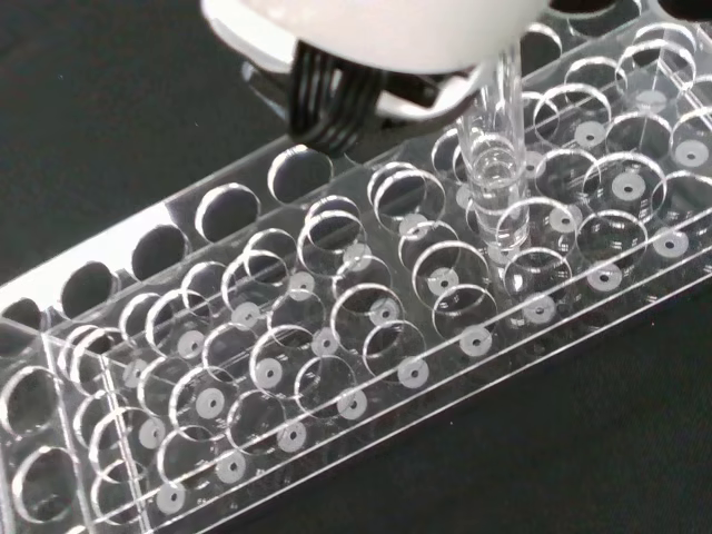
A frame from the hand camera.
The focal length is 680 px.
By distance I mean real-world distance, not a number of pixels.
What distance is there between the spot at (337, 491) and the spot at (61, 28)? Roughly is fine.
The distance from the spot at (337, 491) to the spot at (61, 28) is 27 cm.
The spot at (61, 28) — depth? Roughly is fine.
The z-distance from the camera to the spot at (61, 28) is 34 cm.
Camera-to-spot at (405, 349) range? Roughly is fine.
The spot at (405, 349) lies at roughly 24 cm from the camera.
What's farther from the viewpoint: the spot at (220, 261) or the spot at (196, 40)?
Of the spot at (220, 261) and the spot at (196, 40), the one with the larger depth is the spot at (196, 40).
What is the true 3D distance from the spot at (220, 261) to the spot at (561, 350)? Roughly is fine.
The Euclidean distance from the spot at (220, 261) to the spot at (561, 350) measures 13 cm.
Find the depth of the spot at (337, 491). Roughly is fine.
From the viewpoint of this photo, the spot at (337, 491) is 23 cm away.
Need depth of the spot at (561, 350) from the camera. Roughly is fine.
In camera coordinates, the spot at (561, 350) has a depth of 23 cm.
Find the distance between the spot at (376, 256) and the camera. Roughly is fine.
The camera's distance to the spot at (376, 256) comes out to 25 cm.
